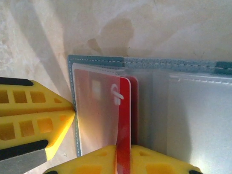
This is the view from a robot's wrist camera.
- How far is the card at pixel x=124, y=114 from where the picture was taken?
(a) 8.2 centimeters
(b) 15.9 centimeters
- a
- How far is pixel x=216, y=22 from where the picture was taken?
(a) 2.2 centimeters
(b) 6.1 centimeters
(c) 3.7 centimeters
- b
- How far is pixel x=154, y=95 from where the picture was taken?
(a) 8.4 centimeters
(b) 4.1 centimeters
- a
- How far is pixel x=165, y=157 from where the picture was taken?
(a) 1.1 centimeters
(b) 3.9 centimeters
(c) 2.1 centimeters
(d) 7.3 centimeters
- d
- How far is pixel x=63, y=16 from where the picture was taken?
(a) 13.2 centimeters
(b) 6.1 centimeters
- a
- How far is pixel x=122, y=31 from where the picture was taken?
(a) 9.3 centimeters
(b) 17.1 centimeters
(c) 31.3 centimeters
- a
